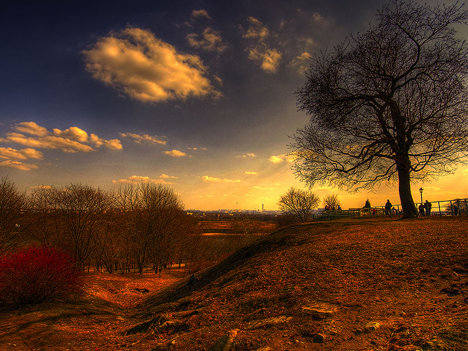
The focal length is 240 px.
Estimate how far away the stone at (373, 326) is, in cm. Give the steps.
Edge pixels: (364, 325), (380, 325)
Actual span ≈ 25.4 cm
Span in the image = 380 - 364 = 16 px
Depth = focal length × actual span / span in the image = 240 × 25.4 / 16 = 381.0 cm
